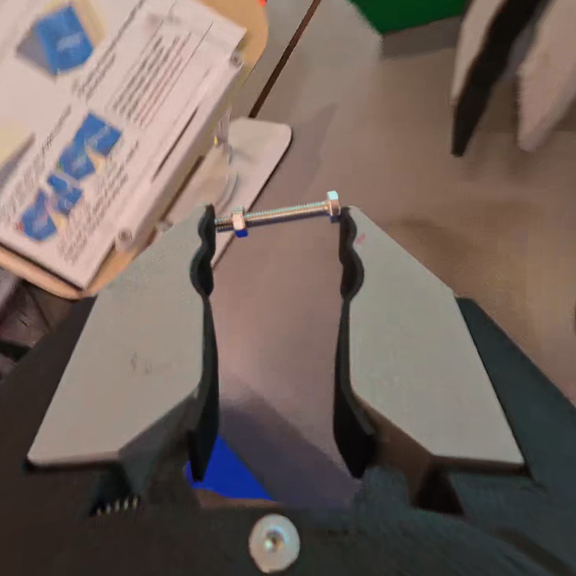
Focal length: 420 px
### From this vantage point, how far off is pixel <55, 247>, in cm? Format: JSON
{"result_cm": 37.4}

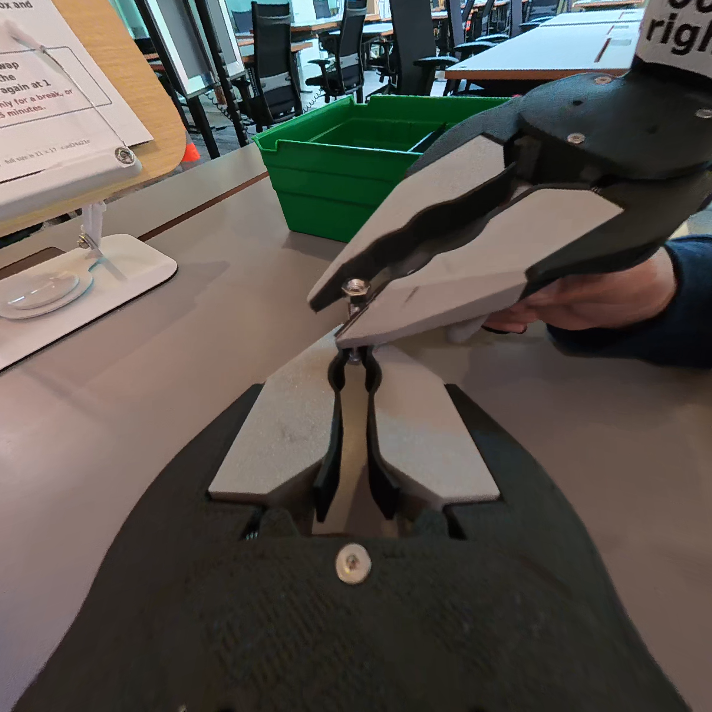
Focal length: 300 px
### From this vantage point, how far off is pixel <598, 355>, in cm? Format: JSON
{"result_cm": 23.0}

